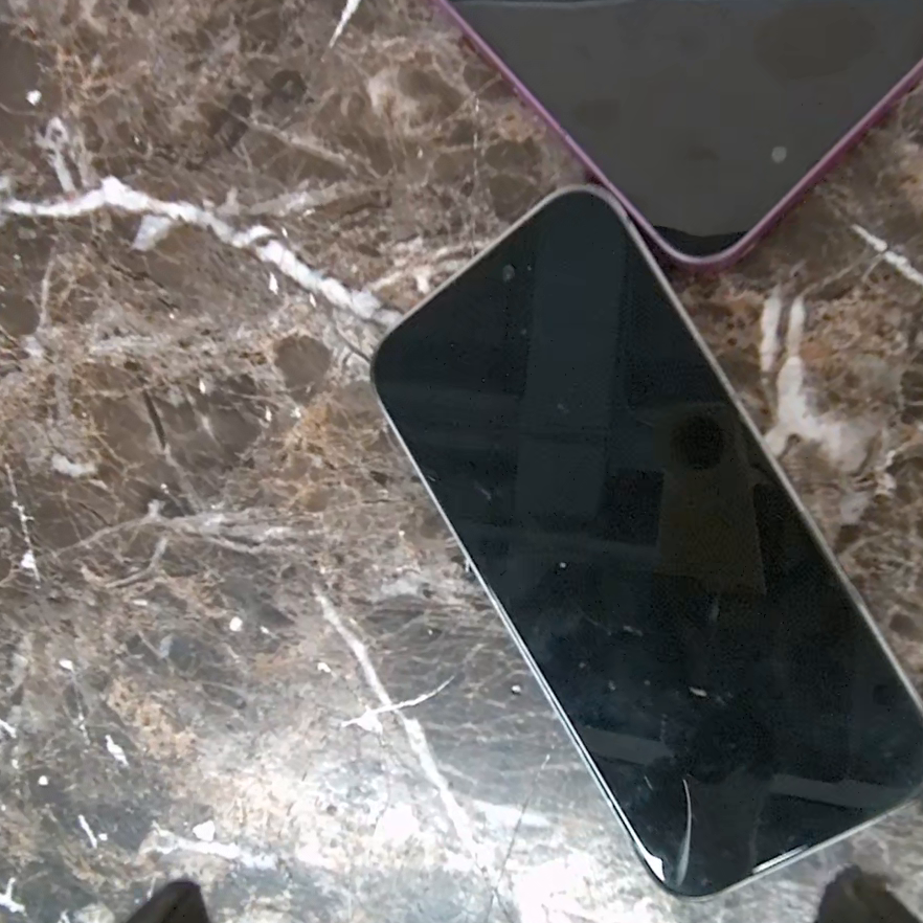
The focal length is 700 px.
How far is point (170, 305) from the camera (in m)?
0.195
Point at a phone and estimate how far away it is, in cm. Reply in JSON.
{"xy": [724, 683], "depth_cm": 15.7}
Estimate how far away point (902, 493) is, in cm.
15.3
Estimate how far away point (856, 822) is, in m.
0.152
